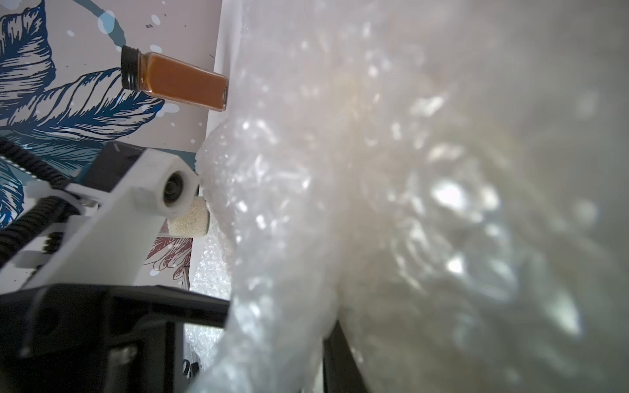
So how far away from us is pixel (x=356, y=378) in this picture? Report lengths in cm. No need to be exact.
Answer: 6
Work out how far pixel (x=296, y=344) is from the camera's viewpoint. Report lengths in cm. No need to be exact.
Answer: 7
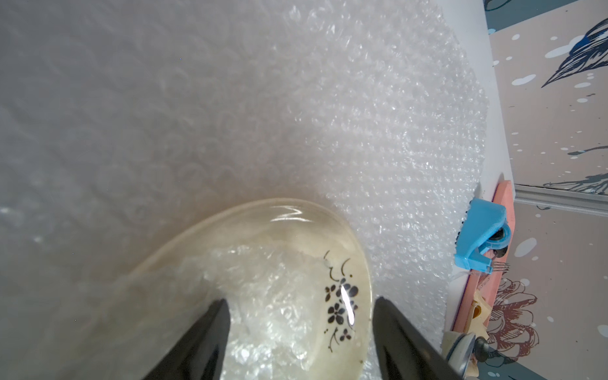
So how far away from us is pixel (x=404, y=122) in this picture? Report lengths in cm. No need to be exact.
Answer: 16
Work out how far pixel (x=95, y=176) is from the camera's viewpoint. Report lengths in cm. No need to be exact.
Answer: 6
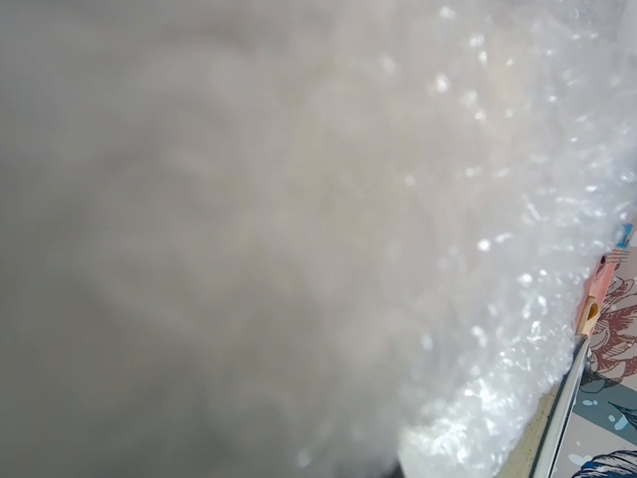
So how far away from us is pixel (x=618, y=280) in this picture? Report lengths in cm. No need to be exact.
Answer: 67
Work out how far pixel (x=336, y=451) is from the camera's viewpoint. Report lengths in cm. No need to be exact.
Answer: 8
